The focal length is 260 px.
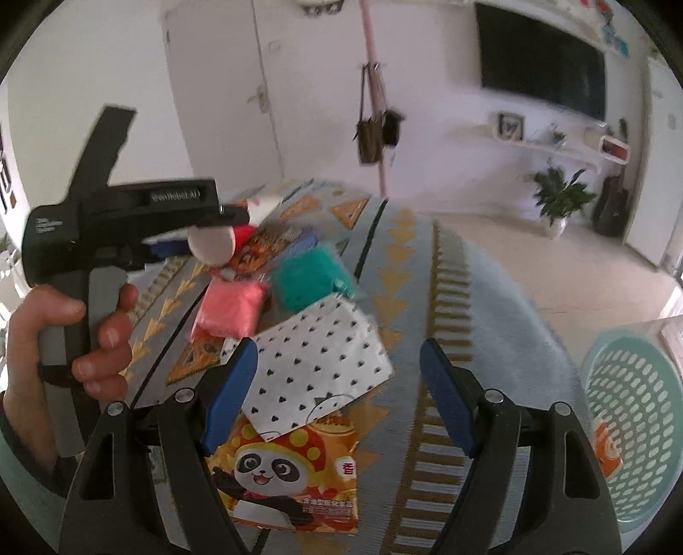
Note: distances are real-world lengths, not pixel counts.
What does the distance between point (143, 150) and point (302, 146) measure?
1118mm

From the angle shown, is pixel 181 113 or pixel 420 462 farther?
pixel 181 113

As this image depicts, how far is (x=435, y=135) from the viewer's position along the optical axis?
1.359 m

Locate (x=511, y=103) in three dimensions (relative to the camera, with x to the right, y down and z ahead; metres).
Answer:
(1.041, -1.057, 1.079)

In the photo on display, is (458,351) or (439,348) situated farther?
(458,351)

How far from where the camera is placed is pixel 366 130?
115.4 cm

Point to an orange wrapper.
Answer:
(606, 448)

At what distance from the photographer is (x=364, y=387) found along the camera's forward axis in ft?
0.422

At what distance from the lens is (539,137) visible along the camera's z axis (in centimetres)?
115.1

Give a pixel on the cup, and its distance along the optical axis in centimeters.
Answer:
(214, 243), 19.2 centimeters

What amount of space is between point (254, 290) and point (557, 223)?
6.074 ft

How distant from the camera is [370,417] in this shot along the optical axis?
12.2 cm

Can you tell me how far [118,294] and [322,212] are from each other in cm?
21.7

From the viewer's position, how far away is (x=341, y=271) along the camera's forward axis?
0.600ft

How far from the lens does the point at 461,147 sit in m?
1.367

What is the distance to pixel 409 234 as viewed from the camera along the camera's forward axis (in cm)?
22.8

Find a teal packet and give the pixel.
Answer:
(312, 278)

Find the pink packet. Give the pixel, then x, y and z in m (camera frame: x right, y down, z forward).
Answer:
(231, 312), at (-0.072, 0.023, 0.162)

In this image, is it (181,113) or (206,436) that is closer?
(206,436)

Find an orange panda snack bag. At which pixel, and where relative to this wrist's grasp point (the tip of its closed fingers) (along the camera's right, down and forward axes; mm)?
[295, 474], offset (-21, 51, -38)

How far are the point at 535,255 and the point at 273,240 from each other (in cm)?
159.0

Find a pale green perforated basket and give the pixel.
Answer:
[632, 410]

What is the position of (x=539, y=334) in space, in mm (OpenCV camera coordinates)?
(135, 39, 138)
